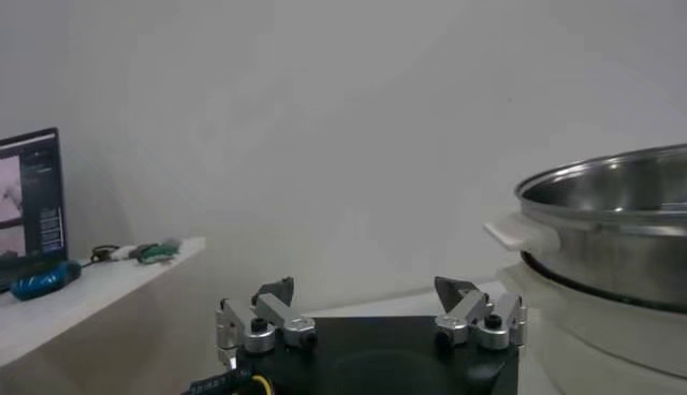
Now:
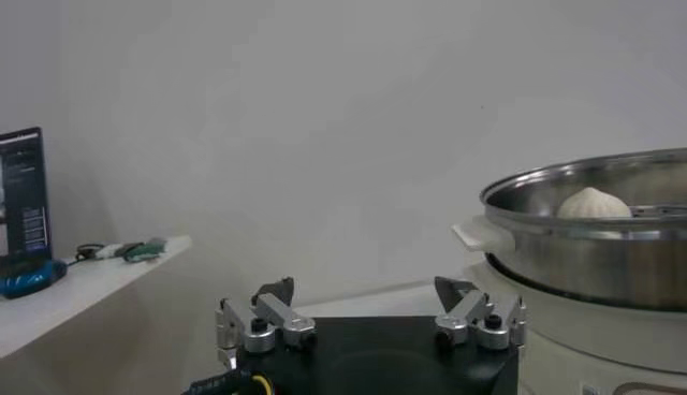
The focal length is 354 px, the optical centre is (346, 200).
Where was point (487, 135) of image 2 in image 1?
[514, 130]
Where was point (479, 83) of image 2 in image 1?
[505, 75]
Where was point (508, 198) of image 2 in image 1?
[542, 194]
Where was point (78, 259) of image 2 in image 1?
[93, 260]
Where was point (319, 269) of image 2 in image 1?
[337, 272]
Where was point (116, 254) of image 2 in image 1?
[130, 256]
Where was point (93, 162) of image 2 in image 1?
[109, 163]
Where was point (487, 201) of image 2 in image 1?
[523, 196]
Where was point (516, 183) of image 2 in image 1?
[555, 177]
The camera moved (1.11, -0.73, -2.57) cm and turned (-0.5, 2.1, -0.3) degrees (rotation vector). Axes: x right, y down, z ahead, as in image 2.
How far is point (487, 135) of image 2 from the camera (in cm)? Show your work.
In image 1: (514, 130)
Lens distortion: small
Without the rotation = (514, 130) rotated by (0.5, -2.1, 0.3) degrees = (499, 129)
Disparity in x = 499 - 487 = 12 px
Pixels from centre = 499 - 346 = 153 px
Depth = (focal length * move right - pixels from centre * move ahead) / disparity = (354 * 1.11 - 153 * (-2.57)) / 12 = (392.94 - (-393.21)) / 12 = 786.15 / 12 = 65.5 cm
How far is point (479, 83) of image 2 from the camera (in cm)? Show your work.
In image 1: (505, 75)
Lens distortion: small
Without the rotation = (505, 75) rotated by (0.5, -2.1, 0.3) degrees = (491, 74)
Disparity in x = 491 - 479 = 12 px
Pixels from centre = 491 - 346 = 145 px
Depth = (focal length * move right - pixels from centre * move ahead) / disparity = (354 * 1.11 - 145 * (-2.57)) / 12 = (392.94 - (-372.65)) / 12 = 765.59 / 12 = 63.8 cm
